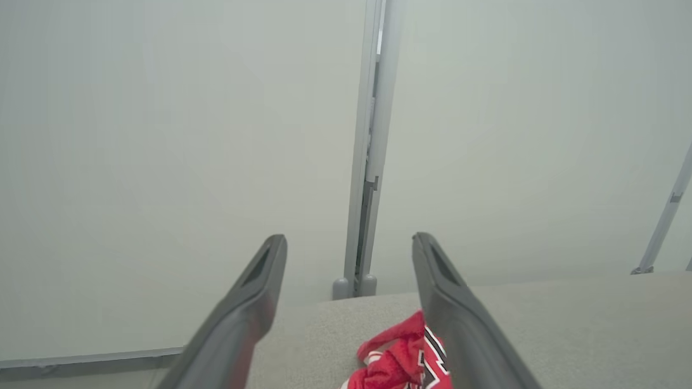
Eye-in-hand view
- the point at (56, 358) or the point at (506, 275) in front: point at (56, 358)
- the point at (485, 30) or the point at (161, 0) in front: point at (161, 0)
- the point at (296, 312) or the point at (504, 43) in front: point at (296, 312)
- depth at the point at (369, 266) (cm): 77.4
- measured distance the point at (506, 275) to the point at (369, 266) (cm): 42.6
